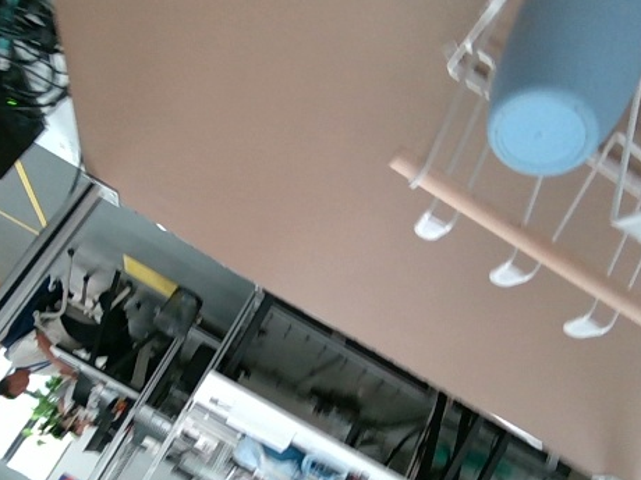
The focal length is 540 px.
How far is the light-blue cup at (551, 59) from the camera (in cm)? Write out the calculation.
Real size ~ 7.0 cm
Opposite edges: (507, 40), (632, 94)
Size in pixels = sqrt((632 - 507)**2 + (94 - 40)**2) = 136 px
Depth = focal length * real size / size in pixels = 540 * 7.0 / 136 = 27.8 cm
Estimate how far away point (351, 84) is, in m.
0.51
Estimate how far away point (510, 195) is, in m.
0.54
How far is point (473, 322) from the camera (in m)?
0.77
